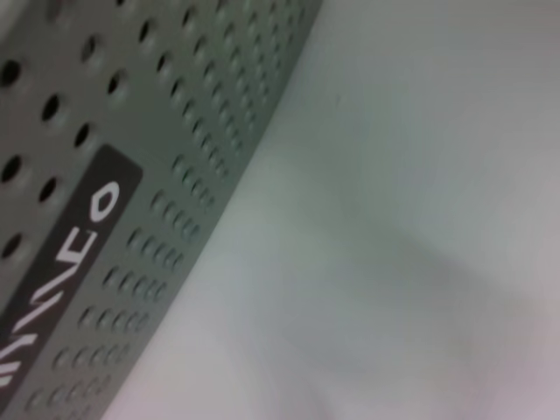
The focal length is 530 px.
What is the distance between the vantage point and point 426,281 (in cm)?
19.7

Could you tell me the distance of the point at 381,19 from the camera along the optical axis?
220 mm

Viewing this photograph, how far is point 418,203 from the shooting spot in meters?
0.20

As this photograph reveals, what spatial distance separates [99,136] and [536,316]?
16.8cm

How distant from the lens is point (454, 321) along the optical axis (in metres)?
0.19

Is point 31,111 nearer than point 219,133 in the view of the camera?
Yes

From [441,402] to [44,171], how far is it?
160 mm

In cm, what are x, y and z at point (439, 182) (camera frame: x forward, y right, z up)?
(20.5, 6.3, 1.2)

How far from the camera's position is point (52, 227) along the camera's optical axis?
8.9 cm

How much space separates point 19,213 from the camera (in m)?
0.08

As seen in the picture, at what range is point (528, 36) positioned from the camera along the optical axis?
0.707ft

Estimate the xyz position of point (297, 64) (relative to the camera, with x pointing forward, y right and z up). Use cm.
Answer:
(21.8, 0.9, 6.1)

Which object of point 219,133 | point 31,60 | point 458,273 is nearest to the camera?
point 31,60

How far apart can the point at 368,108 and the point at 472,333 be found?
93 millimetres

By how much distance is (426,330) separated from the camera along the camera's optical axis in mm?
193

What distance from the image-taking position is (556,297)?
0.635 ft

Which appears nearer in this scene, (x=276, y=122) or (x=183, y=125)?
(x=183, y=125)

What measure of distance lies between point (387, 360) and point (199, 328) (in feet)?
0.23

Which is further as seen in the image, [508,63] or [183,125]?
[508,63]

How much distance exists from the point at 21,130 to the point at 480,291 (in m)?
0.17

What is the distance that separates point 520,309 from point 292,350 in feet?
0.27

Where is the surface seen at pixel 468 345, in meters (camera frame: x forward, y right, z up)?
(0.192, 0.069, -0.047)

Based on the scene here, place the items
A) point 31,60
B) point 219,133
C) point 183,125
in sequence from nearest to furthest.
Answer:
point 31,60
point 183,125
point 219,133
